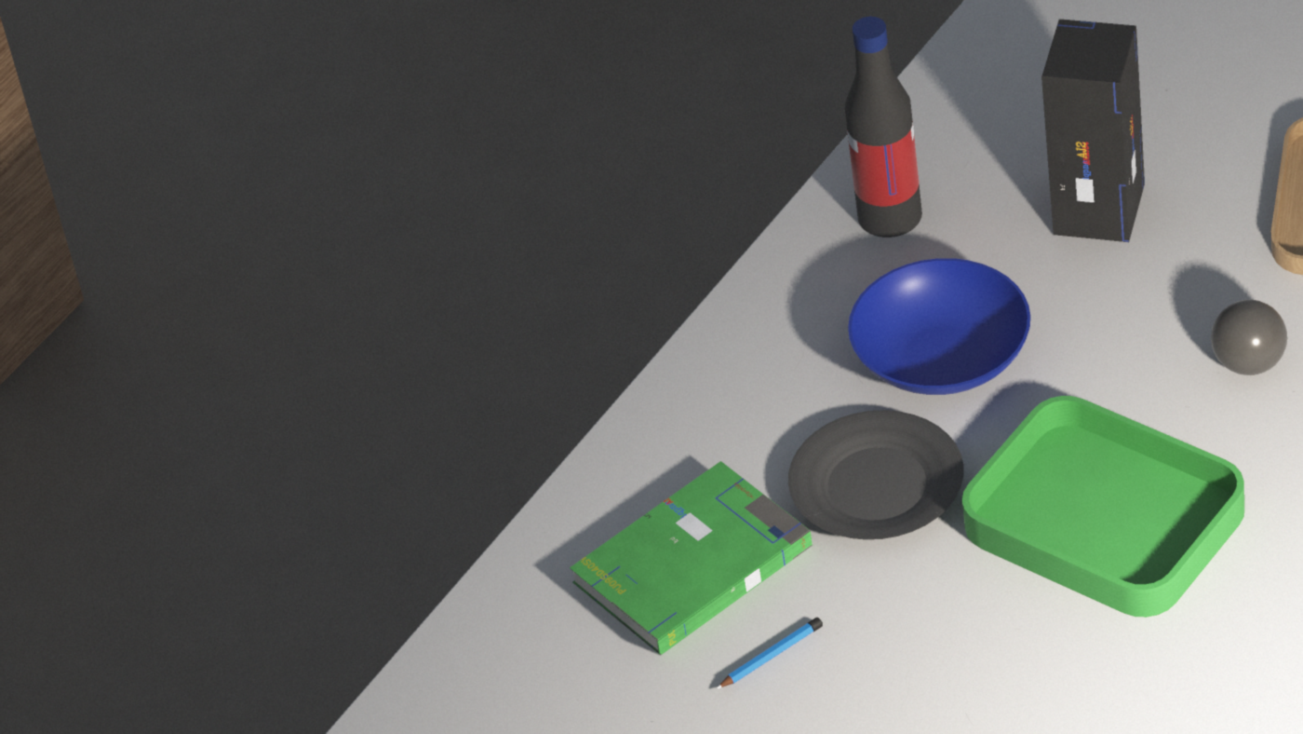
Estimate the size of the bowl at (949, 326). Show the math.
Physical span: about 16.2 cm
Edge pixels: (848, 326), (1029, 326)
Apparent span = 1029 - 848 = 181 px
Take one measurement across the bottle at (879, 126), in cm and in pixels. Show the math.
Physical span: about 6.0 cm
Edge pixels: (847, 130), (912, 123)
Apparent span = sqrt((912 - 847)^2 + (130 - 123)^2) = 65 px
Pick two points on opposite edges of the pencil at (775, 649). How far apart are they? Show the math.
Physical span: about 10.8 cm
Edge pixels: (718, 688), (821, 620)
Apparent span = sqrt((821 - 718)^2 + (688 - 620)^2) = 123 px
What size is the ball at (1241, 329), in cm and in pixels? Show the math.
Physical span: about 6.6 cm
Edge pixels: (1222, 310), (1275, 363)
Apparent span = sqrt((1275 - 1222)^2 + (363 - 310)^2) = 75 px
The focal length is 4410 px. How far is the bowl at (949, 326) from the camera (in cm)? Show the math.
Depth = focal length * physical span / apparent span = 4410 * 16.2 / 181 = 394.7 cm
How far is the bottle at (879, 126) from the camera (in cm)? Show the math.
Depth = focal length * physical span / apparent span = 4410 * 6.0 / 65 = 407.1 cm
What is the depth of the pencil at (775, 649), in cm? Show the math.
Depth = focal length * physical span / apparent span = 4410 * 10.8 / 123 = 387.2 cm
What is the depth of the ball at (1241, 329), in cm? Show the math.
Depth = focal length * physical span / apparent span = 4410 * 6.6 / 75 = 388.1 cm
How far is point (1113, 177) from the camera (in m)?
3.969
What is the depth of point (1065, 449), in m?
3.851
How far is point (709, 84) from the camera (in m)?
5.478
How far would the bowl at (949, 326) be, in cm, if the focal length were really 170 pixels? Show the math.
Depth = focal length * physical span / apparent span = 170 * 16.2 / 181 = 15.2 cm
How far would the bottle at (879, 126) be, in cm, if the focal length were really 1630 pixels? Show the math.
Depth = focal length * physical span / apparent span = 1630 * 6.0 / 65 = 150.5 cm
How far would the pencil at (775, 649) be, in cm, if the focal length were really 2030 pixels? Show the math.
Depth = focal length * physical span / apparent span = 2030 * 10.8 / 123 = 178.2 cm
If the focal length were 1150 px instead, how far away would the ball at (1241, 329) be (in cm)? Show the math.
Depth = focal length * physical span / apparent span = 1150 * 6.6 / 75 = 101.2 cm
